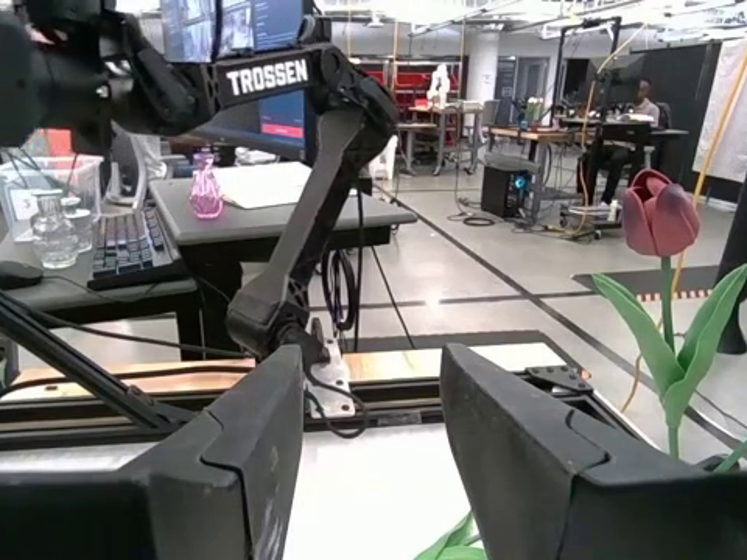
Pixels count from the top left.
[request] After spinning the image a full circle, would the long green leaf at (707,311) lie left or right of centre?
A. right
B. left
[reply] A.
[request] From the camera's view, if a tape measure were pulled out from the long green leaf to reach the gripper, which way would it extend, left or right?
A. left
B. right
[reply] A.
